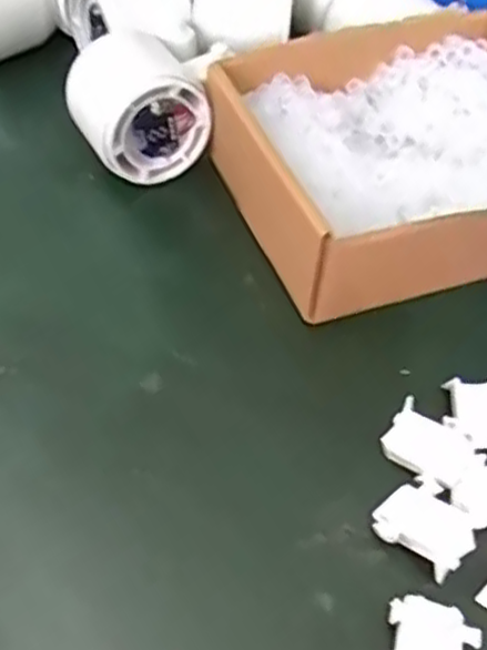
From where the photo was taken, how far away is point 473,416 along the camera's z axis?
1.042 ft

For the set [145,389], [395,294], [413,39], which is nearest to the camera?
[145,389]

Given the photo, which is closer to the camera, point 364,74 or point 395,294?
point 395,294

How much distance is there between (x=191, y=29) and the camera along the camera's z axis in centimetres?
42.1

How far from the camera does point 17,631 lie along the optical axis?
258mm

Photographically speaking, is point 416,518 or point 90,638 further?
point 416,518

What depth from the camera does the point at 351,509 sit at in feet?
0.97

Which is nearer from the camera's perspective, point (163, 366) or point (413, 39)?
point (163, 366)

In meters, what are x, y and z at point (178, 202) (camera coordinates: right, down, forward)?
(-0.034, -0.063, 0.415)

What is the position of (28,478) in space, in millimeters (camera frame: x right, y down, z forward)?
(-80, 57, 291)

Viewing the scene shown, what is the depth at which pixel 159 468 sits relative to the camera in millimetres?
299

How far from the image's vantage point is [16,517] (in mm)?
282

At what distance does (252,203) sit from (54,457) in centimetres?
16.5

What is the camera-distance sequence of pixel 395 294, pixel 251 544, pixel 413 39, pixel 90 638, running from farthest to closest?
1. pixel 413 39
2. pixel 395 294
3. pixel 251 544
4. pixel 90 638

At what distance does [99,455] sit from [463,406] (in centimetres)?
14.7

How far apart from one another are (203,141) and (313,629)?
249mm

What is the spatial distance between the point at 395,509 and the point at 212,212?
0.18 meters

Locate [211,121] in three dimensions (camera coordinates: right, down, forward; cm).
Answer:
(-1.6, -10.1, 40.4)

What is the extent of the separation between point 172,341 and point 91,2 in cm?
19.9

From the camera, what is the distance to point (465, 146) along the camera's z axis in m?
0.41

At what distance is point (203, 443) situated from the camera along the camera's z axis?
1.029 ft

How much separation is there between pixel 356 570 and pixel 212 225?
0.637 ft

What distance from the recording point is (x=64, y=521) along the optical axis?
28.2cm
